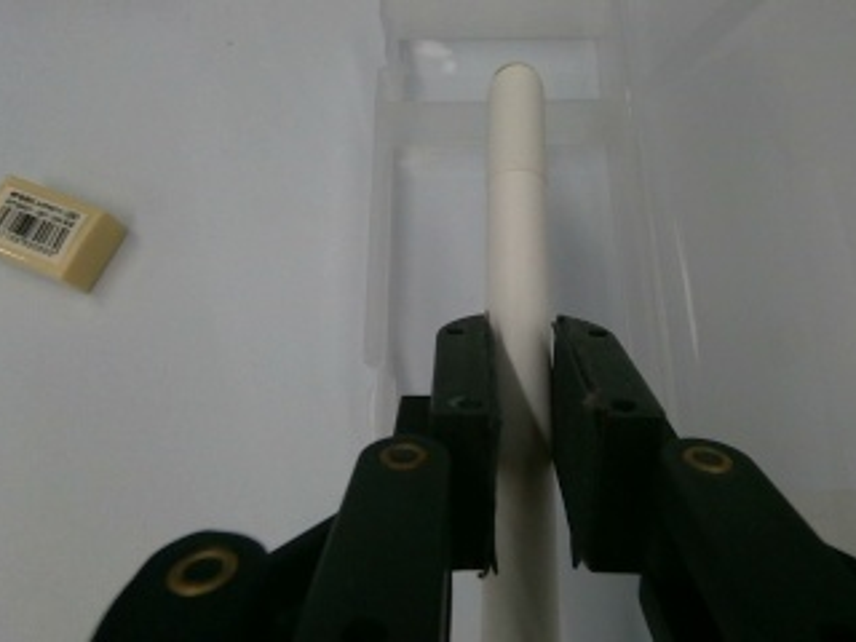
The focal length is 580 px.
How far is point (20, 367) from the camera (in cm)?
16.1
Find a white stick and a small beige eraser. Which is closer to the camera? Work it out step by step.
White stick: at (520, 592), depth ≈ 8.5 cm
Small beige eraser: at (54, 234), depth ≈ 15.9 cm
Depths: 8.5 < 15.9
Answer: white stick
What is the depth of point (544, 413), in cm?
9.0
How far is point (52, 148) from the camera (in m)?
0.183
